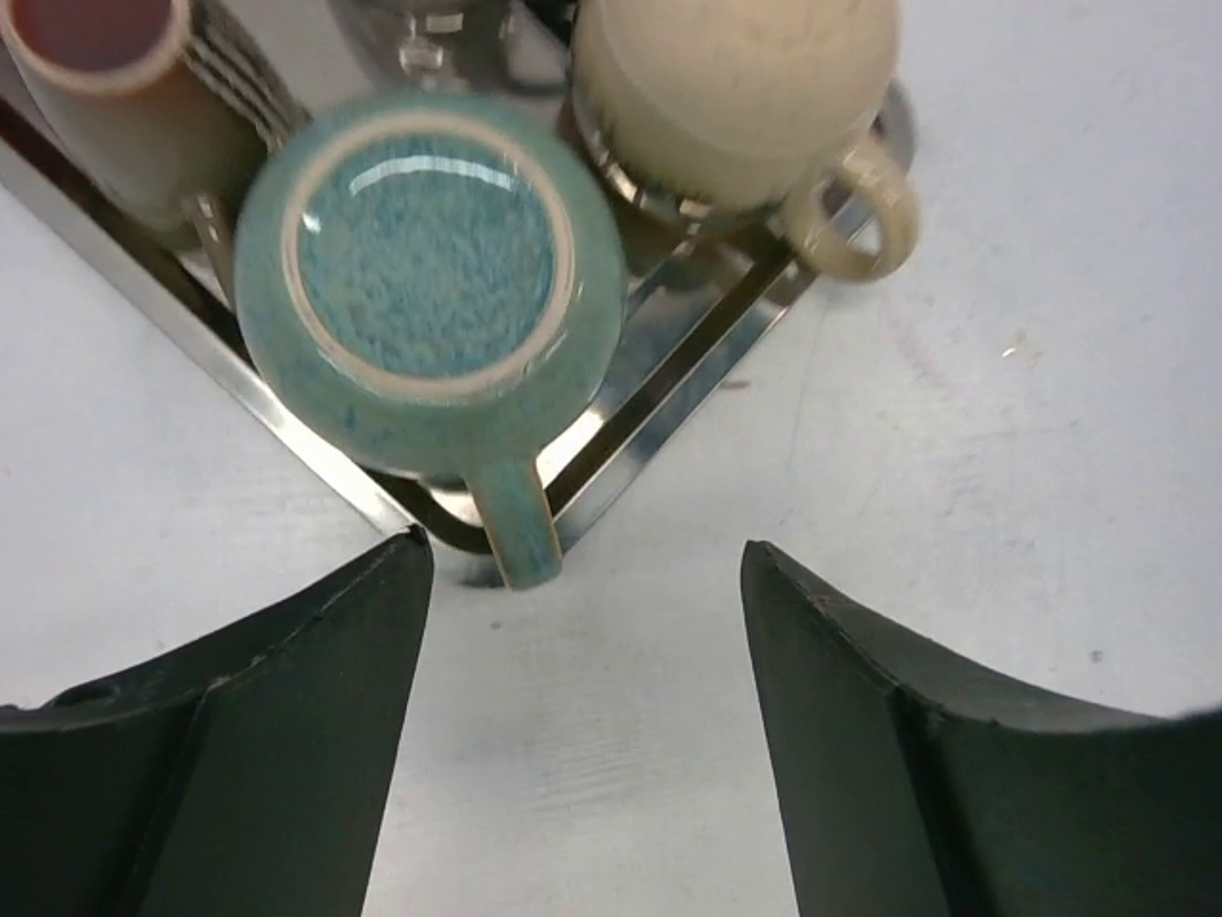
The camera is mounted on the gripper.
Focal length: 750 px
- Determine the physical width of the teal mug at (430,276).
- The teal mug at (430,276): about 9.8 cm.
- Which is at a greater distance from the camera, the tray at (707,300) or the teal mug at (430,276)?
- The tray is further.
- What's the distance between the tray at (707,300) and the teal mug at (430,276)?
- It comes to 12.7 cm.
